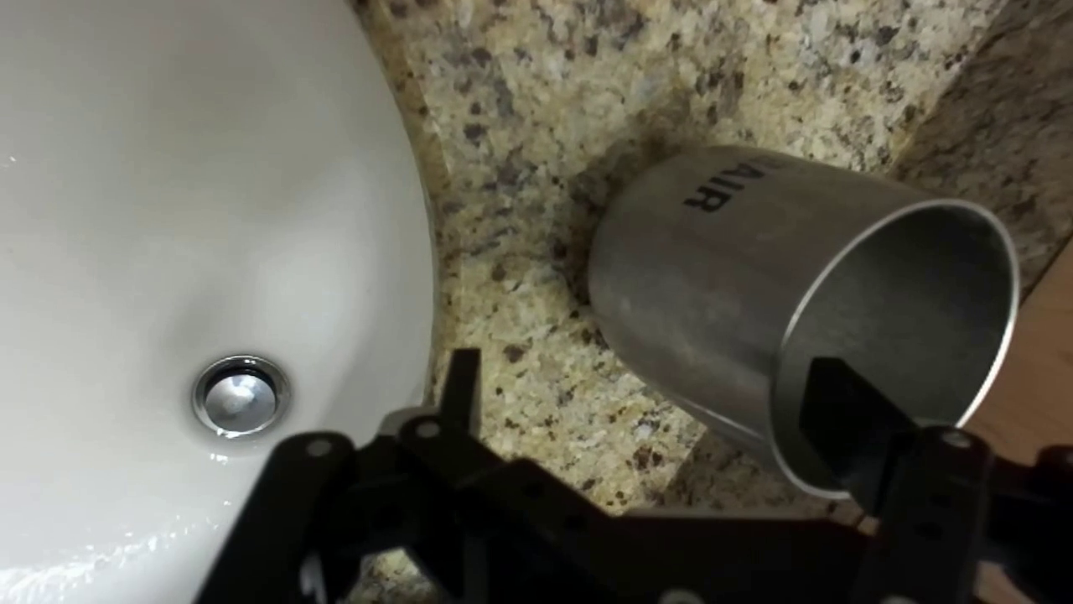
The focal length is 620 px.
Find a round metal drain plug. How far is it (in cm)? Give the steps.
Location: (240, 388)
Endpoints: (208, 427), (272, 363)
Size in pixels = sqrt((272 - 208)**2 + (427 - 363)**2) = 91 px
Actual size ~ 5.1 cm
Distance = focal length * actual size / size in pixels = 620 * 5.1 / 91 = 34.7 cm
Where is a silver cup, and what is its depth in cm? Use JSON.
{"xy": [776, 261], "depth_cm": 14.1}
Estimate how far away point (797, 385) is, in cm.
20.2
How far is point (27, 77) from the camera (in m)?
0.252
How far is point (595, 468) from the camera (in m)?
0.268
